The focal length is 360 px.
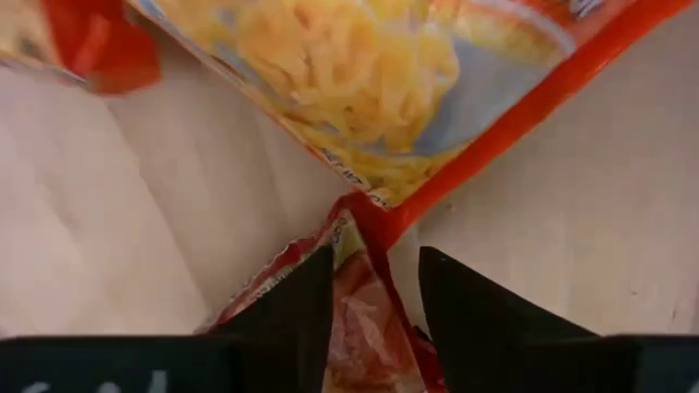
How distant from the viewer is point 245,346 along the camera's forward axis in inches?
1.48

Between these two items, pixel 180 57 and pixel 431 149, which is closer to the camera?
pixel 431 149

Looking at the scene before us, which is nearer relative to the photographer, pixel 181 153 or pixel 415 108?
pixel 415 108

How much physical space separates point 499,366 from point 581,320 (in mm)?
83

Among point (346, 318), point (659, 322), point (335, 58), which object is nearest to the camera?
point (335, 58)

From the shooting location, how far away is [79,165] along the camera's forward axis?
12.8 cm

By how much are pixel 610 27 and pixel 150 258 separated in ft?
0.525

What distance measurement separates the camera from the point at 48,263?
15.1 cm

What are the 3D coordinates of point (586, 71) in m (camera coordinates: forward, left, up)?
(0.074, -0.050, 0.026)

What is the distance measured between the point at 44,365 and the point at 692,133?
0.457 feet

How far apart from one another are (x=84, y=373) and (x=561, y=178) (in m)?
0.115

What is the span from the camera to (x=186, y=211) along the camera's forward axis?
0.424 ft

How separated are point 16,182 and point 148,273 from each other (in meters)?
0.060

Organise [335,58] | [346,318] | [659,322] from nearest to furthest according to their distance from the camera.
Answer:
1. [335,58]
2. [346,318]
3. [659,322]

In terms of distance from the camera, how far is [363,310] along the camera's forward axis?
0.315 ft

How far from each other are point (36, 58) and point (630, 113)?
0.461ft

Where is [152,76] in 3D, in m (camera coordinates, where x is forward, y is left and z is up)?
(0.089, 0.050, 0.030)

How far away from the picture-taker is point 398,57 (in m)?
0.064

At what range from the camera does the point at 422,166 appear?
0.076 metres

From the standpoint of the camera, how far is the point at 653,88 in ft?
0.298

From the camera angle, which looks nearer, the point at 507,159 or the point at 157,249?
the point at 507,159

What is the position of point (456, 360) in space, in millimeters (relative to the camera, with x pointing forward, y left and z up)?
(79, -24, -37)

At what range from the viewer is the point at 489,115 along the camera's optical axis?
0.226 feet
